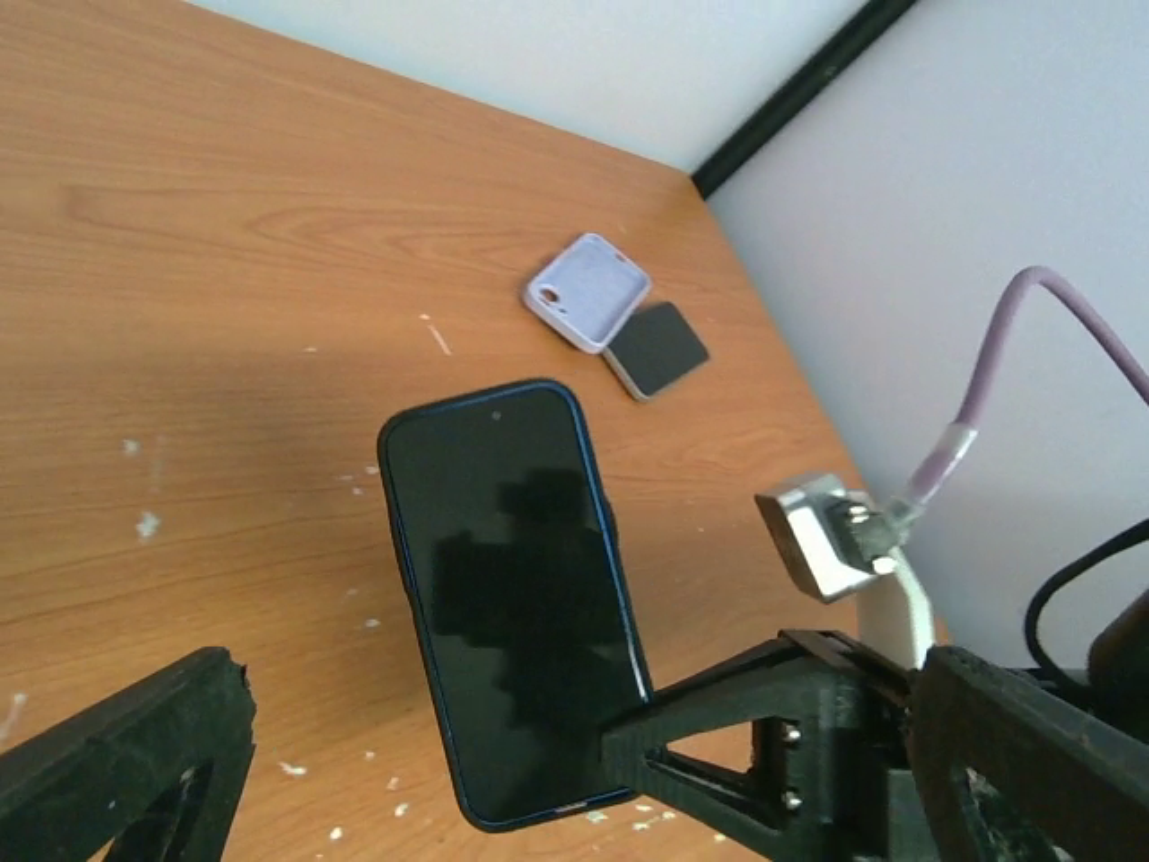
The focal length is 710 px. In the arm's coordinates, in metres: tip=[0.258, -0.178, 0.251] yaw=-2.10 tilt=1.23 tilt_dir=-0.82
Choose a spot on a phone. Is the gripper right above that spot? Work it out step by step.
Phone: at (512, 602)
Where the gripper would land: below the picture
Offset right in the picture ≈ 0.063 m
Offset up in the picture ≈ 0.079 m
Picture right, in the arm's axes = (cos(yaw), sin(yaw)) = (cos(-2.10), sin(-2.10)) = (-0.505, -0.863)
Picture up, in the arm's axes = (-sin(yaw), cos(yaw)) = (0.863, -0.505)
Move = offset right × picture right + offset up × picture up = 0.063 × (-0.505, -0.863) + 0.079 × (0.863, -0.505) = (0.036, -0.094) m
Target = tip + move = (0.258, -0.178) + (0.036, -0.094) = (0.294, -0.272) m
Length of the move = √(0.036² + (-0.094)²) = 0.101 m
Lined up (within 0.02 m)? 0.101 ≥ 0.02, so no
